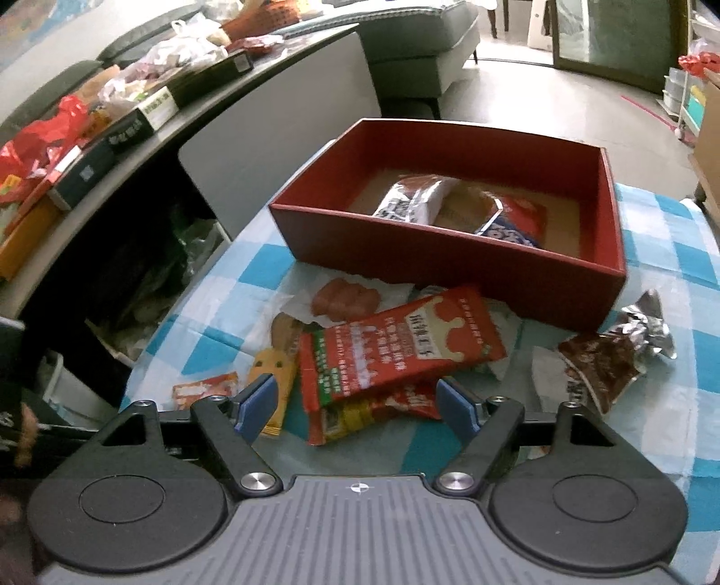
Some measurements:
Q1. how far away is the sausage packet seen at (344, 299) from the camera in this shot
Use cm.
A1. 26.8 centimeters

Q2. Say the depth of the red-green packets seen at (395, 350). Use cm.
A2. 21.5 centimeters

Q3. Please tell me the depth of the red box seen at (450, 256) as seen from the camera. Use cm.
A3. 22.7 centimeters

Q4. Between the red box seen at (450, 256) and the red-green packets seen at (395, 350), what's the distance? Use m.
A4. 0.076 meters

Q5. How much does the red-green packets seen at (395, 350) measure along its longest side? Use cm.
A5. 13.4 centimeters

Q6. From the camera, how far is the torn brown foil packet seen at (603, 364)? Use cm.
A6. 18.5 centimeters

